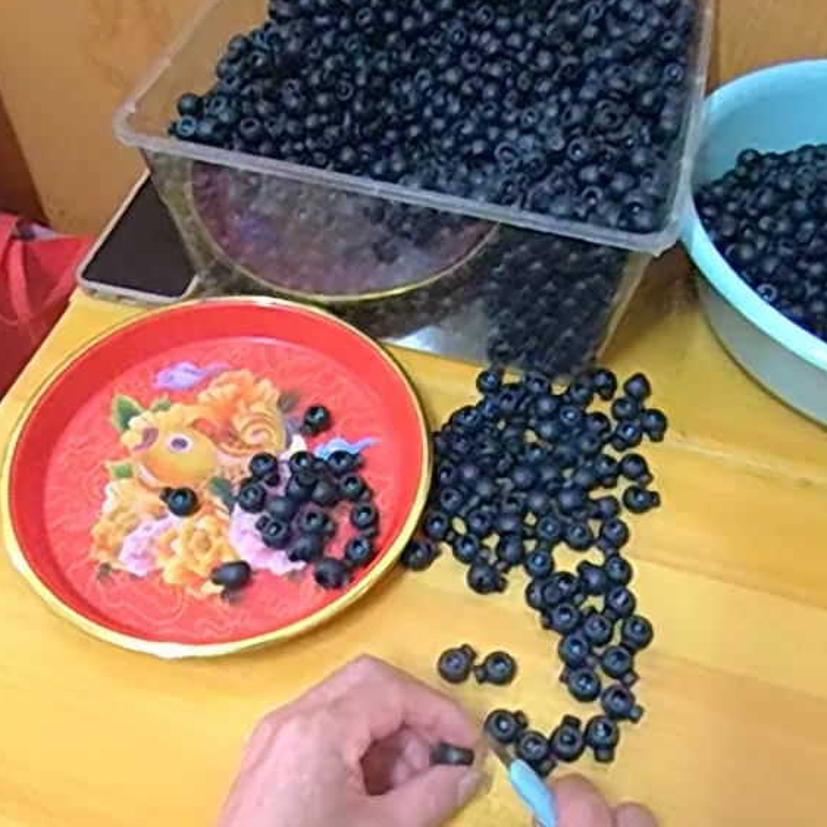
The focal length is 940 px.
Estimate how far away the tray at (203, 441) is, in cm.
51.9
